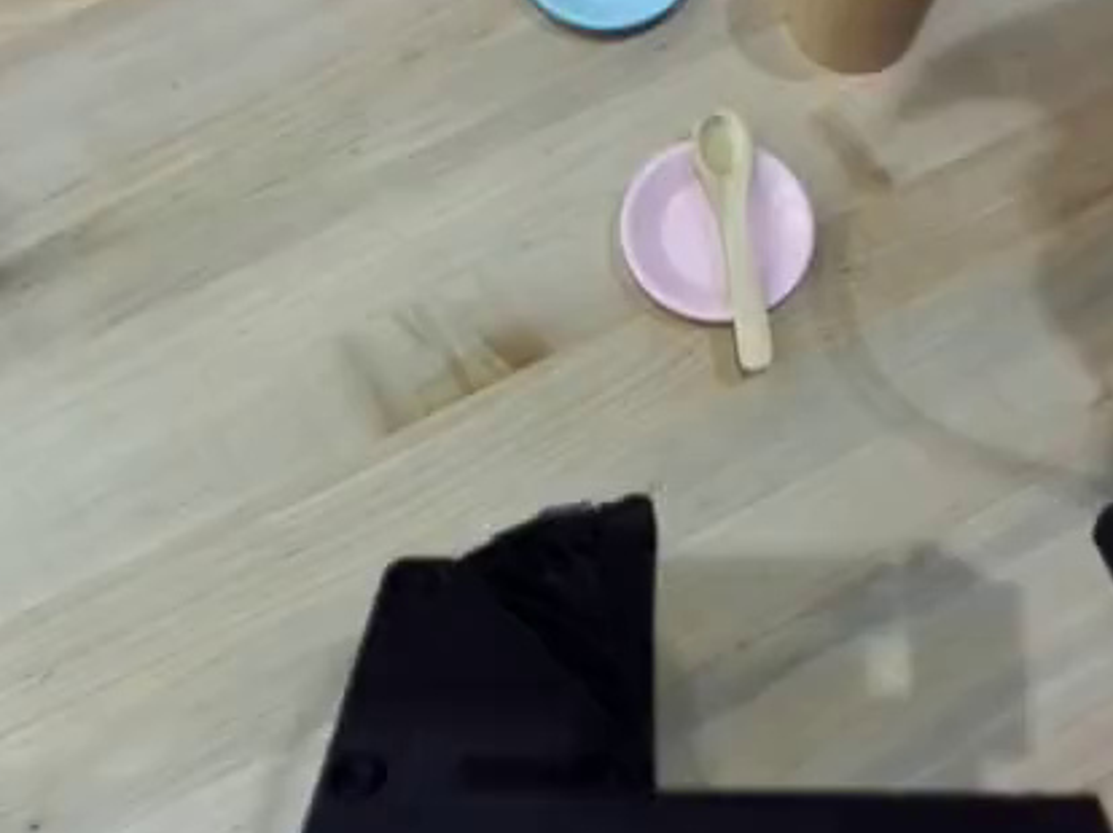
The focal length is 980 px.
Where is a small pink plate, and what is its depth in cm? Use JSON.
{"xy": [670, 235], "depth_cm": 40.7}
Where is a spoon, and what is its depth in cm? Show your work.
Pixel: (724, 143)
Edge pixels: (720, 114), (743, 368)
Apparent size = sqrt((743 - 720)^2 + (368 - 114)^2) = 255 px
Real size: about 10.8 cm
Depth = focal length * real size / apparent size = 980 * 10.8 / 255 = 41.5 cm
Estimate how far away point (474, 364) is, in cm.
40.0
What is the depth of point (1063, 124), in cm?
42.6
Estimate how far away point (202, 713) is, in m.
0.373
